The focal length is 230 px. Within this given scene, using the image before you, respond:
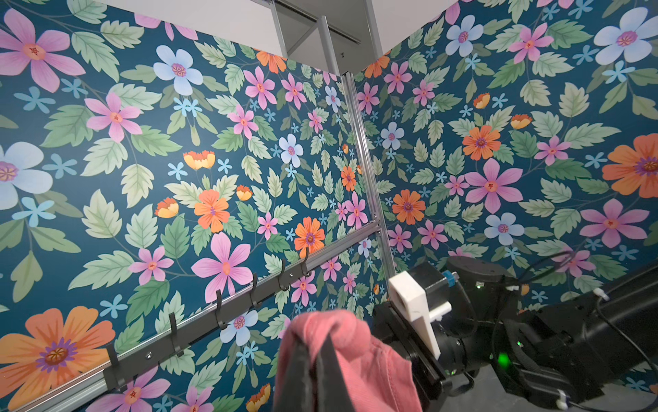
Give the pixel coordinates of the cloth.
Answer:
(370, 367)

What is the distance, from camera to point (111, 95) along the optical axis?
0.381 metres

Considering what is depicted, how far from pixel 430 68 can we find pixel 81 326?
943mm

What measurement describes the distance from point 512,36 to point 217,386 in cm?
97.9

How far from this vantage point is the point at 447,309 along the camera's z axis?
0.707ft

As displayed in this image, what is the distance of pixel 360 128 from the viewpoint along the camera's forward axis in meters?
0.870

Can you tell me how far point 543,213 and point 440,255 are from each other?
0.289 m

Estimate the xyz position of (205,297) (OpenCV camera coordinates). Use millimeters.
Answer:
(-220, 166, 456)

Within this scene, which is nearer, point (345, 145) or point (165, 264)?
point (165, 264)

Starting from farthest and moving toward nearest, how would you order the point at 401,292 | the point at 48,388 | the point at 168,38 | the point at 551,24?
the point at 551,24
the point at 168,38
the point at 48,388
the point at 401,292

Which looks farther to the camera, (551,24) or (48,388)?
(551,24)

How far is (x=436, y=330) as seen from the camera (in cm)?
26.4

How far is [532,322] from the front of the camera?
10.58 inches

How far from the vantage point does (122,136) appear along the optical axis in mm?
386

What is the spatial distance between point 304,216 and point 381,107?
1.546 ft

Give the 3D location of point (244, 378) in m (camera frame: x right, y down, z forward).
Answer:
(-0.154, 0.342, 0.495)

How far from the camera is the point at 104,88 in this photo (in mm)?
375

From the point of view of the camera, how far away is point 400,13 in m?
0.747
